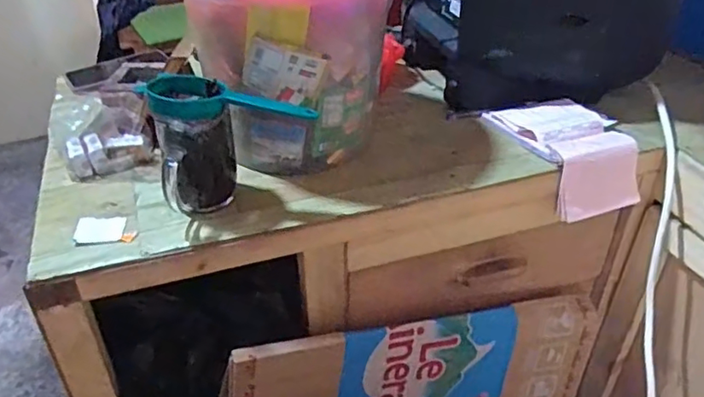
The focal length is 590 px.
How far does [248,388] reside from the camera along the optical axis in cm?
68.9

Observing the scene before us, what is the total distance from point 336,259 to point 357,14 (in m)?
0.28

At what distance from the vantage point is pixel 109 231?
0.64 meters

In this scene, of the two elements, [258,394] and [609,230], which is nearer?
[258,394]

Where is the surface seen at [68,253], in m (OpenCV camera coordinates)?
(-0.297, 0.058, 0.616)

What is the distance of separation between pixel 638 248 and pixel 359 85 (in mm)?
483

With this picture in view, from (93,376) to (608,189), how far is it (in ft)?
2.17

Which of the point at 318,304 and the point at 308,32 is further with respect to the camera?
the point at 318,304

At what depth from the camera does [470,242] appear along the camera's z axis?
2.536 ft

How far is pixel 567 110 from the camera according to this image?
812mm

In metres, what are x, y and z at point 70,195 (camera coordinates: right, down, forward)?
(-0.341, -0.004, 0.710)

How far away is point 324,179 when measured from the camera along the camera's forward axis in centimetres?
73.6

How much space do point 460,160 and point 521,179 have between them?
8.6 cm

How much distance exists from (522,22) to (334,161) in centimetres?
31.2

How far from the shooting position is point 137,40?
2628mm

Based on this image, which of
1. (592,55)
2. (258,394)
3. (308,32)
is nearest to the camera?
(308,32)

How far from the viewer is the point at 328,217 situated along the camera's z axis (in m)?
0.67

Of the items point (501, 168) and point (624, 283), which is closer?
point (501, 168)

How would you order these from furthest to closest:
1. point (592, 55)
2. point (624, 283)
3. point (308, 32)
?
1. point (624, 283)
2. point (592, 55)
3. point (308, 32)

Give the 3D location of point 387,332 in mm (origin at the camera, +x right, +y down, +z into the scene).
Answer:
(44, 166, 740)

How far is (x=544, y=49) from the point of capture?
31.28 inches

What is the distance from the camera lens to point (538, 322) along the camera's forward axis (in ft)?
2.68

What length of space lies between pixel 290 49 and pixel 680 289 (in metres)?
0.63
